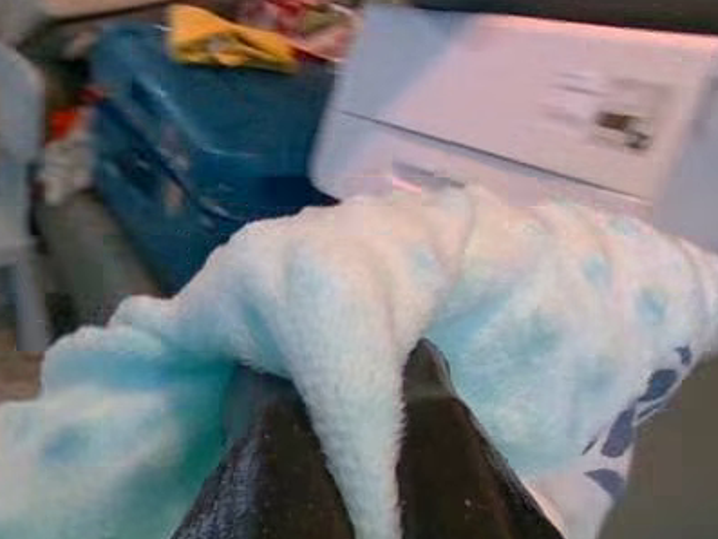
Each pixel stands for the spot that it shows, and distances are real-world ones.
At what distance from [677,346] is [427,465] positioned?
93mm

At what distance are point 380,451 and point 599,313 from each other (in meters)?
0.07

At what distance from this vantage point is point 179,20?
112.6 cm

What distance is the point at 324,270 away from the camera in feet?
0.26

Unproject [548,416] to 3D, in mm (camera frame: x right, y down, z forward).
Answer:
(30, 23, 120)

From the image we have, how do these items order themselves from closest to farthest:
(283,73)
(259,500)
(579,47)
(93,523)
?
(259,500), (93,523), (579,47), (283,73)

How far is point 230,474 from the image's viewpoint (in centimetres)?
6.5

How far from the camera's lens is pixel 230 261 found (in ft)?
0.31

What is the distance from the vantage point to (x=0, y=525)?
0.316 ft

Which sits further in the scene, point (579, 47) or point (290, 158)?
point (290, 158)

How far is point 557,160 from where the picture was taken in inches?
24.29

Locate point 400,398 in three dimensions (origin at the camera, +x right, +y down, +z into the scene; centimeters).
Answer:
(0.4, 1.3, 7.2)

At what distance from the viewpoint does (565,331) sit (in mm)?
119

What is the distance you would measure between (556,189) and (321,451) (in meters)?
0.58

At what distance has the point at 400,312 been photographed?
0.09 m

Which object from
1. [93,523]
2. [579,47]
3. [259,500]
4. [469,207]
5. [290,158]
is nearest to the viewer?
[259,500]

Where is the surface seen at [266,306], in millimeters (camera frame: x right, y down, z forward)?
(-10, 4, 81)

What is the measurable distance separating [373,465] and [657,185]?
54.8cm

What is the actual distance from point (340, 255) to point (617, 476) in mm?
84

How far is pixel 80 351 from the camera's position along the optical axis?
116mm

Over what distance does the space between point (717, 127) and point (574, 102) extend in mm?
103

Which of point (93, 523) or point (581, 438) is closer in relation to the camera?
point (93, 523)

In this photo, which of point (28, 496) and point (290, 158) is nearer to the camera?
point (28, 496)
